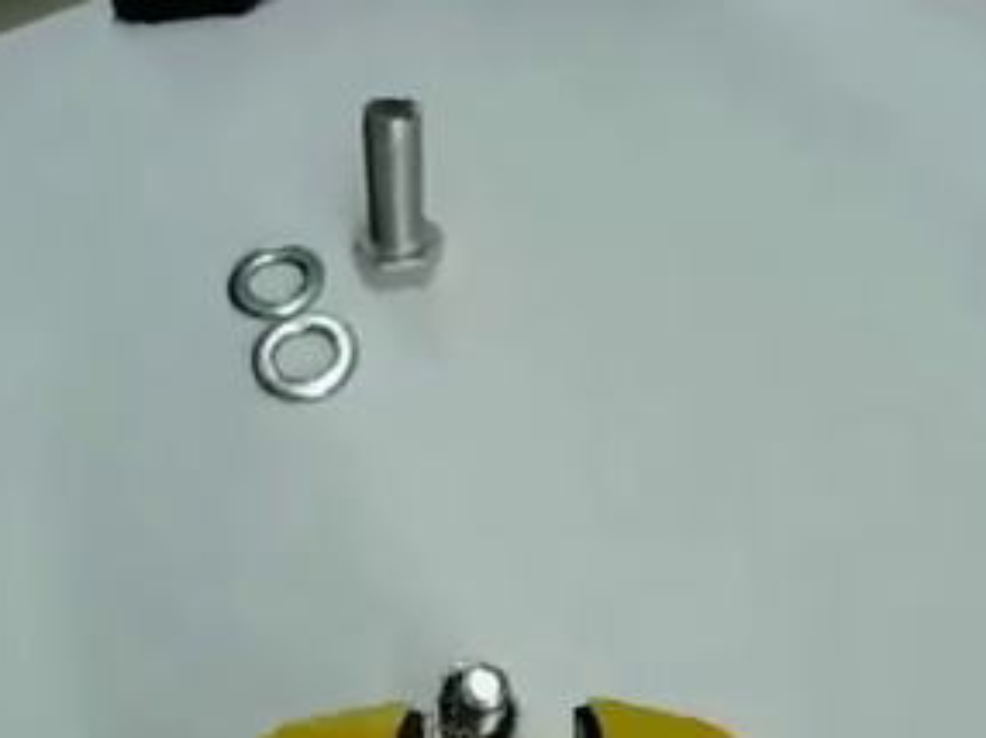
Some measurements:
Input: Check whether the width of the washer at (325, 325) is under 2 centimeters. Format: JSON
Output: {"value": false}
Input: how far away is the washer at (325, 325) from the camera in this shot
Give it in cm. Format: JSON
Output: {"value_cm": 25.0}
